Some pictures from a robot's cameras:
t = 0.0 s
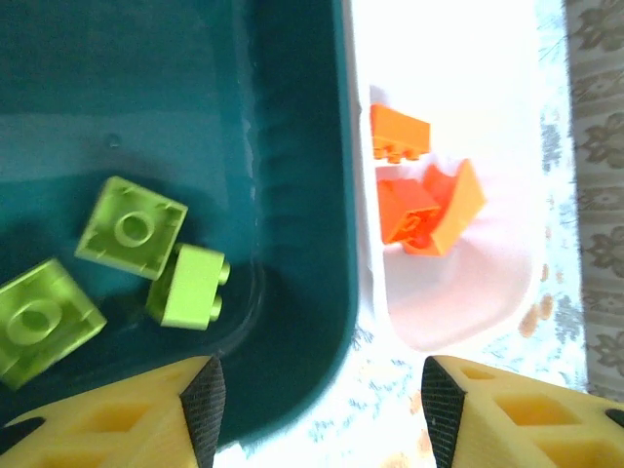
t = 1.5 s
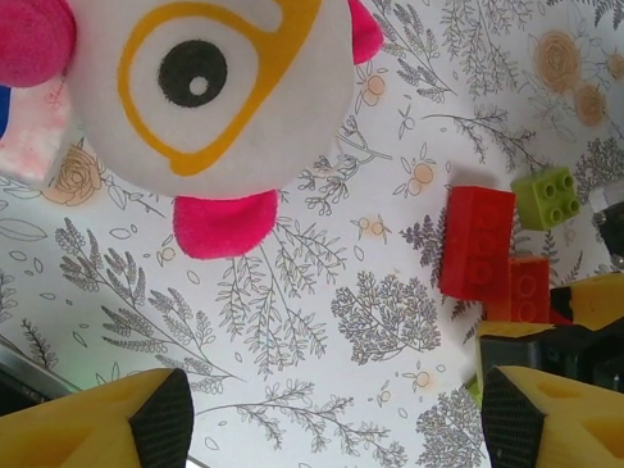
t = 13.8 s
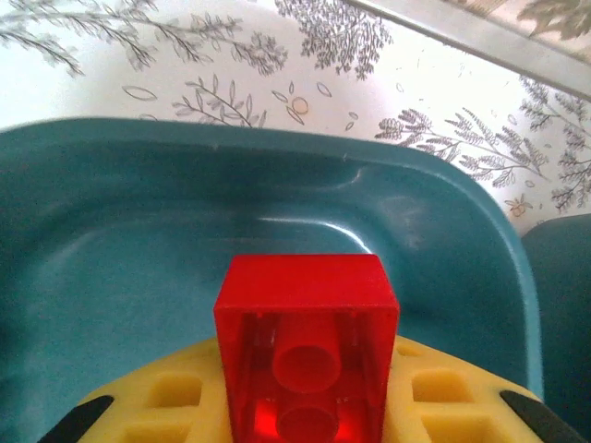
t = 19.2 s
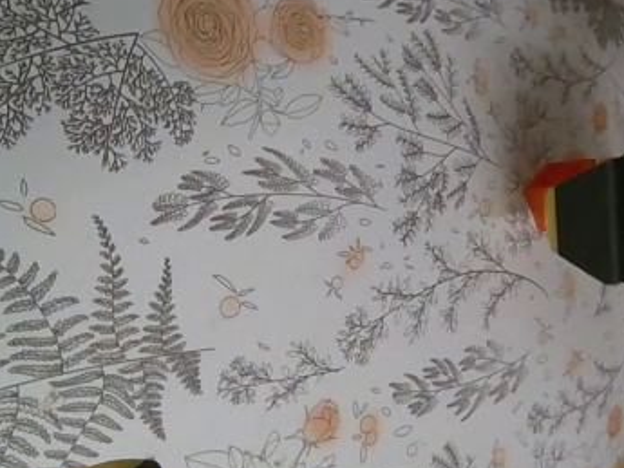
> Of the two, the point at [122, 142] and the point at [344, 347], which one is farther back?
Comparing the point at [122, 142] with the point at [344, 347], the object at greater depth is the point at [344, 347].
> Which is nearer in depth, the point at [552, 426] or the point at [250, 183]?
Between the point at [250, 183] and the point at [552, 426], the nearer to the camera turns out to be the point at [250, 183].
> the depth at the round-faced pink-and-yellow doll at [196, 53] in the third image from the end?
Measured from the camera, the round-faced pink-and-yellow doll at [196, 53] in the third image from the end is 157 mm away.
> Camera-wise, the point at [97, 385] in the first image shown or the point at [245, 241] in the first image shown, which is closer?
Of the point at [97, 385] in the first image shown and the point at [245, 241] in the first image shown, the one in front from the camera's view is the point at [97, 385] in the first image shown.
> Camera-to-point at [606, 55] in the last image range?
Relative to the camera, the point at [606, 55] in the last image sits at a depth of 454 mm.
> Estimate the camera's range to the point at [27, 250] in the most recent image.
The point at [27, 250] in the most recent image appears at a camera distance of 224 mm.
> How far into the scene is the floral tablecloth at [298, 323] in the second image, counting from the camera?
By my estimate, the floral tablecloth at [298, 323] in the second image is 268 mm from the camera.
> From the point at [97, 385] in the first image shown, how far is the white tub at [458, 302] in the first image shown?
The 3D distance between the point at [97, 385] in the first image shown and the white tub at [458, 302] in the first image shown comes to 223 mm.
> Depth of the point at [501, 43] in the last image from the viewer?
The point at [501, 43] in the last image has a depth from the camera of 379 mm.
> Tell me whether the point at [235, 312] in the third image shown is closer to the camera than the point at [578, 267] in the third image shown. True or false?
True.
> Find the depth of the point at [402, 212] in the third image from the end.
The z-distance from the camera to the point at [402, 212] in the third image from the end is 286 mm.
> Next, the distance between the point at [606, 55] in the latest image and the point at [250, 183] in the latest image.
The segment joining the point at [606, 55] in the latest image and the point at [250, 183] in the latest image has a length of 304 mm.
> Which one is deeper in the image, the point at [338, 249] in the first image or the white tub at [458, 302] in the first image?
Given the white tub at [458, 302] in the first image and the point at [338, 249] in the first image, the farther one from the lens is the white tub at [458, 302] in the first image.
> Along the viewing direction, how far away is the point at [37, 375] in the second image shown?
Looking through the camera, the point at [37, 375] in the second image shown is about 226 mm away.
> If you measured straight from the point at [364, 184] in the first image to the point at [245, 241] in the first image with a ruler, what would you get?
Taking depth into account, the point at [364, 184] in the first image and the point at [245, 241] in the first image are 73 mm apart.
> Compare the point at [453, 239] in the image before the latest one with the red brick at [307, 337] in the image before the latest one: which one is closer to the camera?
Comparing the point at [453, 239] in the image before the latest one with the red brick at [307, 337] in the image before the latest one, the nearer to the camera is the red brick at [307, 337] in the image before the latest one.
